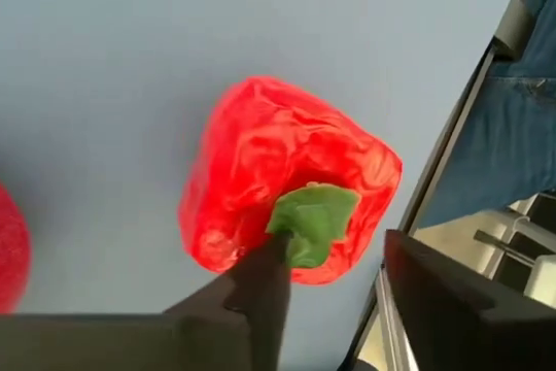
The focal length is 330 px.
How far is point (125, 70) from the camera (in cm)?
12.8
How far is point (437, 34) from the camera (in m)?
0.18
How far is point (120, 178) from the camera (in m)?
0.14
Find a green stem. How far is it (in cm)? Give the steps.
Location: (312, 218)
Endpoints: (272, 209), (343, 238)
Apparent span = sqrt((343 - 272)^2 + (238 - 209)^2) = 77 px
True span ≈ 2.5 cm
Distance from the camera = focal length * true span / apparent span = 330 * 2.5 / 77 = 10.7 cm
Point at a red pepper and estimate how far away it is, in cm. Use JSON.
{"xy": [282, 176], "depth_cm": 9.8}
